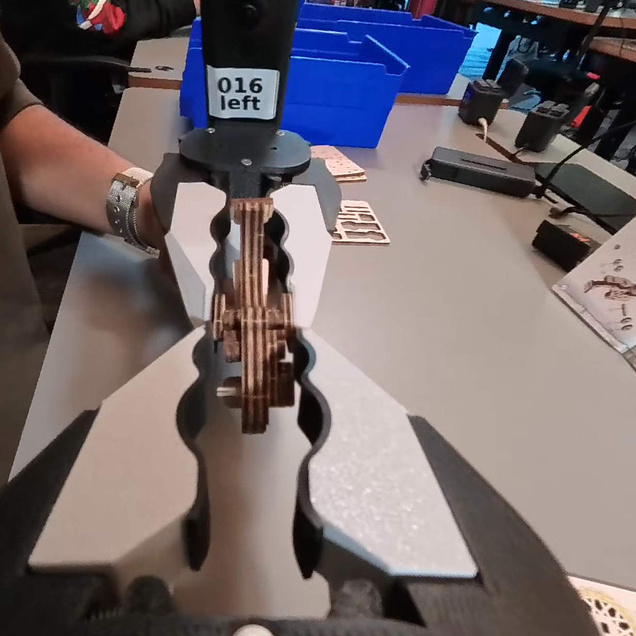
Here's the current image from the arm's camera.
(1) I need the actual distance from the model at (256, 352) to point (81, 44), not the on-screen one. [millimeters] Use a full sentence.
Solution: The straight-line distance between the model at (256, 352) and point (81, 44) is 1114 mm.
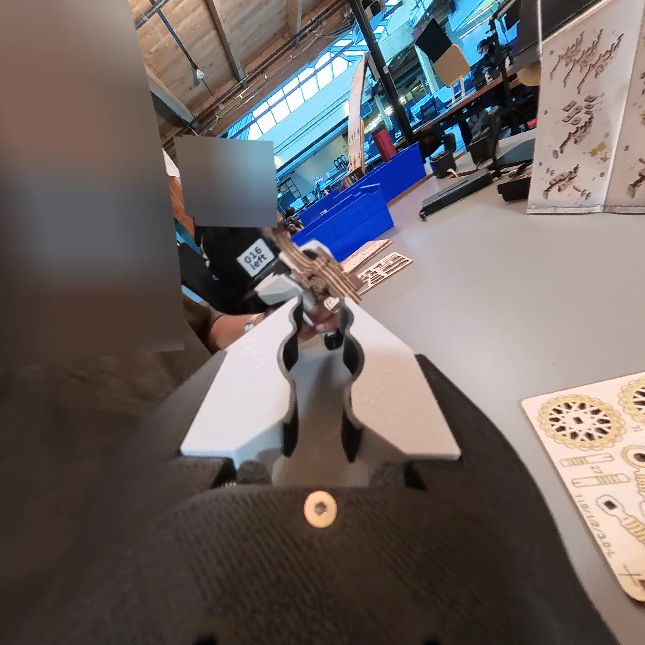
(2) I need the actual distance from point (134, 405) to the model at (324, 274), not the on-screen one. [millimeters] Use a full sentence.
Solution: The straight-line distance between point (134, 405) and the model at (324, 274) is 187 mm.
